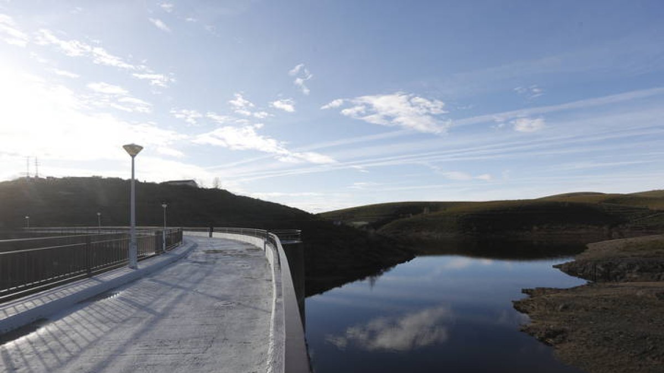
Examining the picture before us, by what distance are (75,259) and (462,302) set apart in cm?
2894

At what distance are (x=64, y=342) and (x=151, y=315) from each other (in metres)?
2.00

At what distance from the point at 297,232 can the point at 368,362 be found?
38.8 feet

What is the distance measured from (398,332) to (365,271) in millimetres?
29969

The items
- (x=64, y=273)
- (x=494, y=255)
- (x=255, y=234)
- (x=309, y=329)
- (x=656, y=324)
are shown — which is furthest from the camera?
(x=494, y=255)

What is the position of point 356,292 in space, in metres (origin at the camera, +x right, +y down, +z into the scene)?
(2.36, 10.14, 40.53)

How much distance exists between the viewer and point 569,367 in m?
19.1

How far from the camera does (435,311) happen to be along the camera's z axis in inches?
1222

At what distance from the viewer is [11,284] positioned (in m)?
9.99

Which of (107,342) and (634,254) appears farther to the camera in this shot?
(634,254)

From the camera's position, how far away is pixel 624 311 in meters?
23.9

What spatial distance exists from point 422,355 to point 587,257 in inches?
1526

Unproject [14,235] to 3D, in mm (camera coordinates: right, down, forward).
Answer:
(-32675, 5062, 43438)

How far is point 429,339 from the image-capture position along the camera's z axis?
24.8 meters

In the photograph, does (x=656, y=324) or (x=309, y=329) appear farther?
(x=309, y=329)

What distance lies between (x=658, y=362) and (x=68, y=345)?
20861 mm

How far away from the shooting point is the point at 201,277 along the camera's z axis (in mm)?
14586

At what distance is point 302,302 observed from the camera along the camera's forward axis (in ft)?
73.1

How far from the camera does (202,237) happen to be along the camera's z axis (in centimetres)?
4428

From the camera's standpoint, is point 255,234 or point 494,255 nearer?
point 255,234

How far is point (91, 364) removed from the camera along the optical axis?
20.0 ft

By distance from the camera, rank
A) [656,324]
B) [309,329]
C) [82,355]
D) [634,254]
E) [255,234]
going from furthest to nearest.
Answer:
[634,254]
[255,234]
[309,329]
[656,324]
[82,355]

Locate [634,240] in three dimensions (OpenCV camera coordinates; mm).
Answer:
(42979, 7628, 60062)
